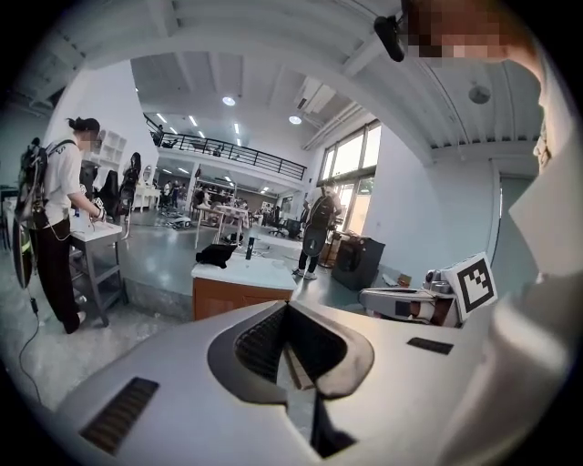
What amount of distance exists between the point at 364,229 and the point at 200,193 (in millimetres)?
5108

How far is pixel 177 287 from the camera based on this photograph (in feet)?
3.510

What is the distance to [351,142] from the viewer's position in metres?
4.350

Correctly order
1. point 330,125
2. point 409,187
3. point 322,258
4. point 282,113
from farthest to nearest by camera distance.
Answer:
point 282,113 → point 330,125 → point 322,258 → point 409,187

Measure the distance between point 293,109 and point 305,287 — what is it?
7.350m

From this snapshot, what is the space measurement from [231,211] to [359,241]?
7.396 feet

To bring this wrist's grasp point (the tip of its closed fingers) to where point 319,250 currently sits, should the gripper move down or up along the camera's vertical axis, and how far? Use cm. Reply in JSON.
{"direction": "down", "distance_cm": 19.3}

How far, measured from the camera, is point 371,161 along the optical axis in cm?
336.3

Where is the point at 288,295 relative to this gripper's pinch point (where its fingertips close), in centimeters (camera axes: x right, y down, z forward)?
(-1.6, 34.0, 70.8)

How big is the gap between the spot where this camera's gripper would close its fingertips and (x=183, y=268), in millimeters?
1872

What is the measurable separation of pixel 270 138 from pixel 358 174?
5064 mm

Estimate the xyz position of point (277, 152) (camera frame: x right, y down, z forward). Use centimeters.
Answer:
(-63.5, -419.6, 654.5)

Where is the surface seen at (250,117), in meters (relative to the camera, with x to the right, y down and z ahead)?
(-1.950, -5.828, 5.616)

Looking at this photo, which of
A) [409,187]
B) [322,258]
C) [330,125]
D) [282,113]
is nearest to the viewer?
[409,187]

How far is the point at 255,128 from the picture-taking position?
5.913 m

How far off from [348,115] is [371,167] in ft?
6.991

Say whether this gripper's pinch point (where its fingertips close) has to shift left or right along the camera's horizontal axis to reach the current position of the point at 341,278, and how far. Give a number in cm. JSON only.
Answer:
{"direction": "right", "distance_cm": 92.2}

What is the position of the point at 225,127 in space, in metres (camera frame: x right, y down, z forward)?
(-3.447, -5.664, 5.938)

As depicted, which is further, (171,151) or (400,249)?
(171,151)

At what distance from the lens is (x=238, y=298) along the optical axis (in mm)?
740

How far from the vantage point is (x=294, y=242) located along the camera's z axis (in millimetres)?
4859

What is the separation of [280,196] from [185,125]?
7195mm

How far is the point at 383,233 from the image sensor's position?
2406mm

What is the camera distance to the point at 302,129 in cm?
622.3

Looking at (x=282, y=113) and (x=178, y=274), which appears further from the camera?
(x=282, y=113)

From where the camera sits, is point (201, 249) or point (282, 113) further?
point (282, 113)

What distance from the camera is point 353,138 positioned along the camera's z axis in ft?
13.883
